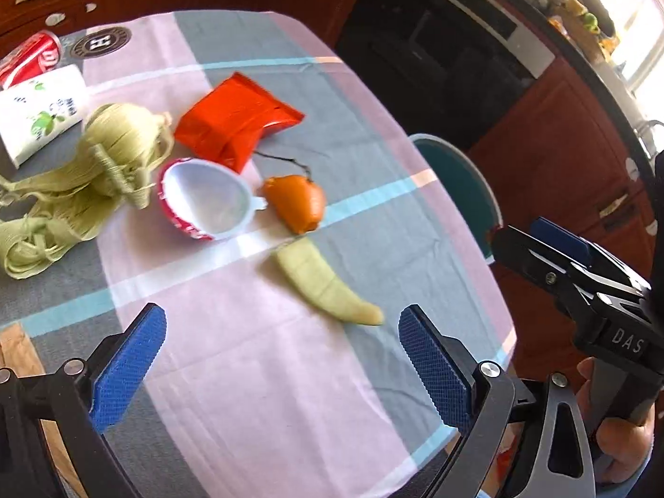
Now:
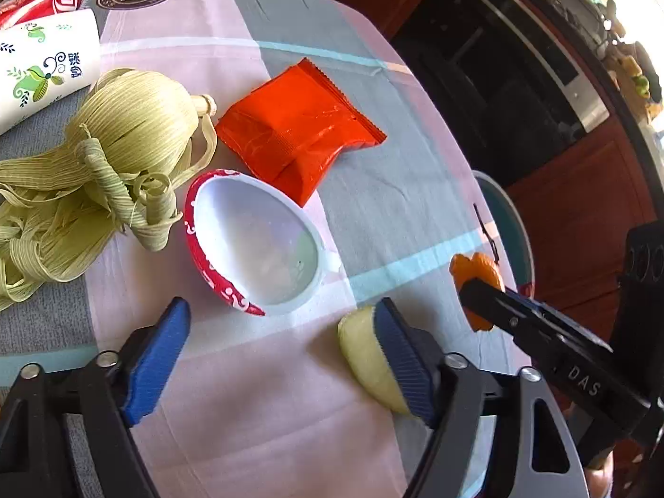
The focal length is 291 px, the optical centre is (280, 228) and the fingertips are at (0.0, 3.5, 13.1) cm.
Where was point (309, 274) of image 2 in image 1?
[243, 214]
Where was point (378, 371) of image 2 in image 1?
[318, 286]
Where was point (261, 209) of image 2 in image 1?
[210, 179]
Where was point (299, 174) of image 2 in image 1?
[233, 152]
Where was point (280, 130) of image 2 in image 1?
[217, 126]
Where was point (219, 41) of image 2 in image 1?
[171, 71]
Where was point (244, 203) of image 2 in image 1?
[199, 178]
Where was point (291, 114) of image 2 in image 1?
[225, 113]
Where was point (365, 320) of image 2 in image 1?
[298, 248]
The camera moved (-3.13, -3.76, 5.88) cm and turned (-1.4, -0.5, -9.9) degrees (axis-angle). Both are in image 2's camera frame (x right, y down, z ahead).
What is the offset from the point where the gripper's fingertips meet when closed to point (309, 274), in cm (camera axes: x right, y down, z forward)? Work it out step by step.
Match in image 1: (243, 214)
Lens distortion: small
With the camera's turn undone = (243, 214) rotated by (1.4, 0.5, 9.9) degrees = (249, 201)
Disparity in y = 201 - 274 = -73 px
Pixels from centre = 201 - 228 = -27 px
Depth = (focal length * move down - pixels from centre * move ahead) / disparity = (291 * (-3.76) - (-27) * 5.88) / (-73) = (-1094.16 - (-158.76)) / (-73) = -935.4 / (-73) = 12.8 cm
Right of the camera = (x - centre x) * depth / focal length = (309 - 280) * 12.8 / 291 = 1.3 cm
Down from the camera = (y - centre y) * depth / focal length = (274 - 228) * 12.8 / 291 = 2.0 cm
Offset = (right, down, depth) - fingertips = (1.3, 2.0, 12.8) - (0.0, 3.5, 13.1) = (1.3, -1.5, -0.3) cm
Would closing now pinch that exact spot? maybe
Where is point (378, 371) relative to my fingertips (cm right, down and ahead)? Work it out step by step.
Match in image 1: (318, 286)
Lens distortion: too large to triangulate
Depth ~ 13.4 cm
Right of the camera ~ 5.2 cm
Down from the camera ~ 7.6 cm
Offset = (right, down, depth) - fingertips = (5.2, 7.6, 13.4) - (0.0, 3.5, 13.1) = (5.2, 4.1, 0.3) cm
Would closing now pinch that exact spot? no
